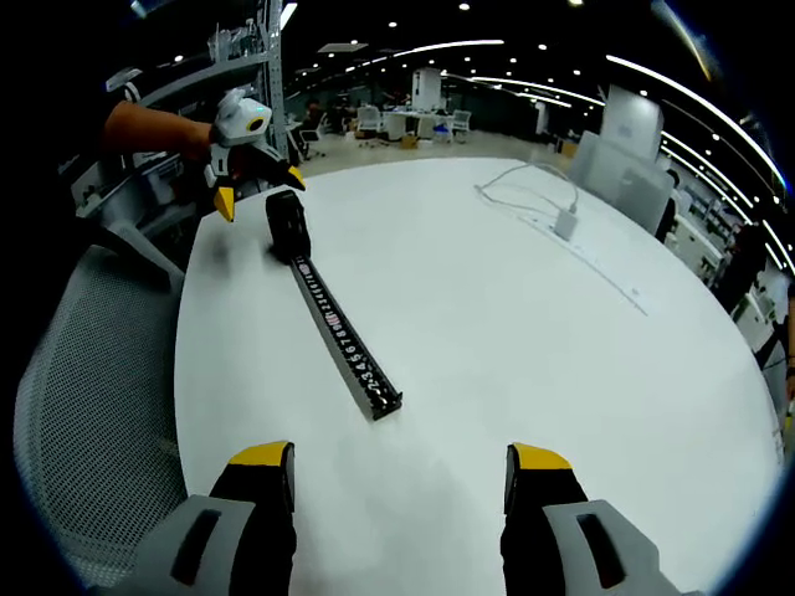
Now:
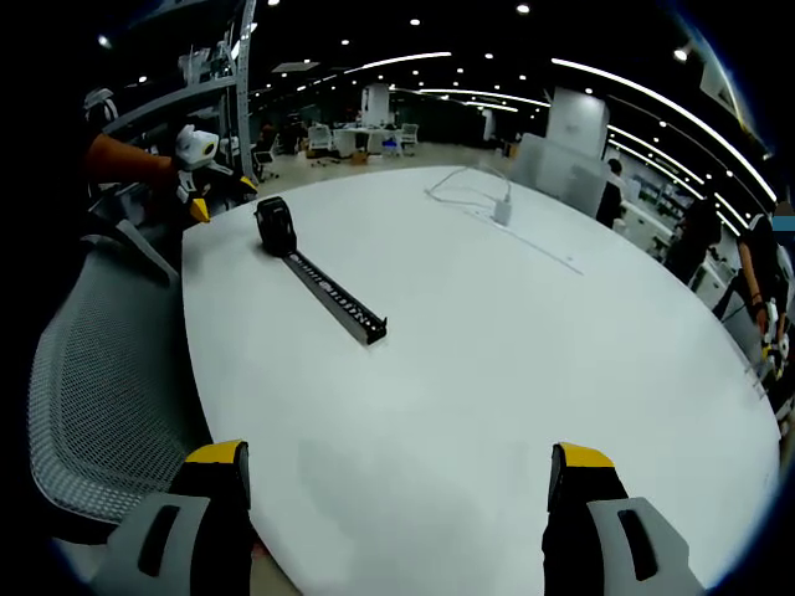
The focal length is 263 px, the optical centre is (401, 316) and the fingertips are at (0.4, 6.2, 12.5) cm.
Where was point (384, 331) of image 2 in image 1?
[398, 404]
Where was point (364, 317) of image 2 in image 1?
[374, 380]
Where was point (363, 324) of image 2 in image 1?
[370, 392]
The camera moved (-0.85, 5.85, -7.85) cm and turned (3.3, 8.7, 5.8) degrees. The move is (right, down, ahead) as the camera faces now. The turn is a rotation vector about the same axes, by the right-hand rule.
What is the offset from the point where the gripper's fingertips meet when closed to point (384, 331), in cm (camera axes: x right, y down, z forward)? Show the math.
Match in image 1: (398, 404)
Lens distortion: small
Without the rotation = (398, 404) rotated by (-3.3, -8.7, -5.8) degrees = (367, 424)
Shift in y = 424 - 331 = 93 px
Pixels from centre = 424 - 316 = 108 px
Depth = (focal length * move down - pixels from centre * move ahead) / shift = (263 * 5.85 - 108 * (-7.85)) / 93 = (1538.55 - (-847.8)) / 93 = 2386.35 / 93 = 25.7 cm
Right of the camera = (x - centre x) * depth / focal length = (384 - 401) * 25.7 / 263 = -1.7 cm
Down from the camera = (y - centre y) * depth / focal length = (331 - 316) * 25.7 / 263 = 1.5 cm
From the fingertips = (right, down, depth) - fingertips = (-1.7, 1.5, 25.7) - (0.4, 6.2, 12.5) = (-2.1, -4.7, 13.2) cm
Would closing now pinch that exact spot? no
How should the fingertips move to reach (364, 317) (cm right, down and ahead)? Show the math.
Match in image 1: (374, 380)
Lens distortion: small
Without the rotation = (374, 380) rotated by (-3.3, -8.7, -5.8) degrees = (340, 403)
Shift in y = 403 - 317 = 86 px
Pixels from centre = 403 - 316 = 87 px
Depth = (focal length * move down - pixels from centre * move ahead) / shift = (263 * 5.85 - 87 * (-7.85)) / 86 = (1538.55 - (-682.95)) / 86 = 2221.5 / 86 = 25.8 cm
Right of the camera = (x - centre x) * depth / focal length = (364 - 401) * 25.8 / 263 = -3.6 cm
Down from the camera = (y - centre y) * depth / focal length = (317 - 316) * 25.8 / 263 = 0.1 cm
From the fingertips = (right, down, depth) - fingertips = (-3.6, 0.1, 25.8) - (0.4, 6.2, 12.5) = (-4.0, -6.1, 13.3) cm
Would closing now pinch that exact spot? no
